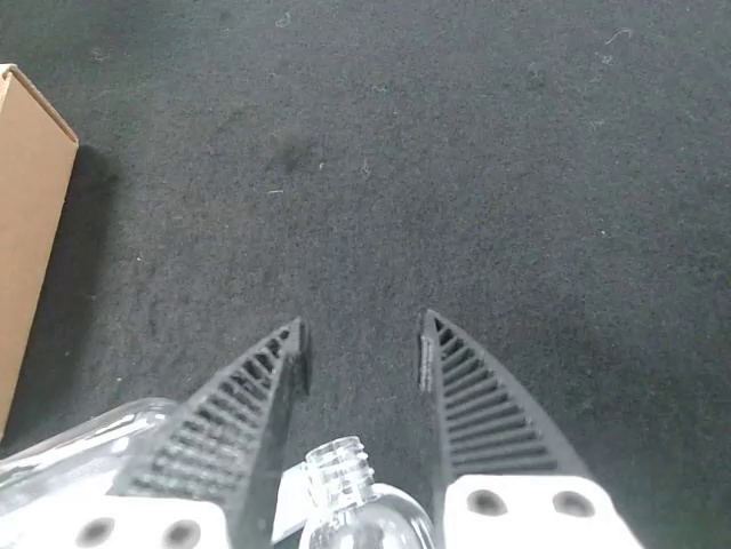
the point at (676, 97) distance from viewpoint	9.3 in
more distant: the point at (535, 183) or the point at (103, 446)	the point at (535, 183)
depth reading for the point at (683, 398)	7.0 in
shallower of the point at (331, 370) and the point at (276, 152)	the point at (331, 370)
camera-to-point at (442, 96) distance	10.0 in
